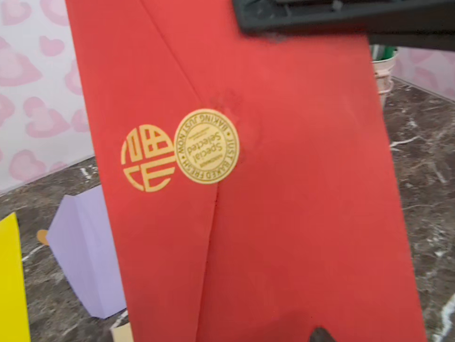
1. Would the round gold sticker go between two walls 50 millimeters apart? Write 1 for yes and 0 for no.
1
2. The red paper at [263, 255] is how far from the round gold sticker at [207, 143], in mm? Tell me briefly.
They're about 42 millimeters apart.
3. Give the depth of the round gold sticker relative to the camera. Report lengths in mm. Tell me briefly.
116 millimeters from the camera.
4. Where along the depth axis is the gold emblem at [148, 143], counting from the camera, in mm? Tell me briefly.
Depth: 123 millimeters.
5. Need depth of the red paper from the camera. Report lengths in mm. Tell me briefly.
111 millimeters, roughly.
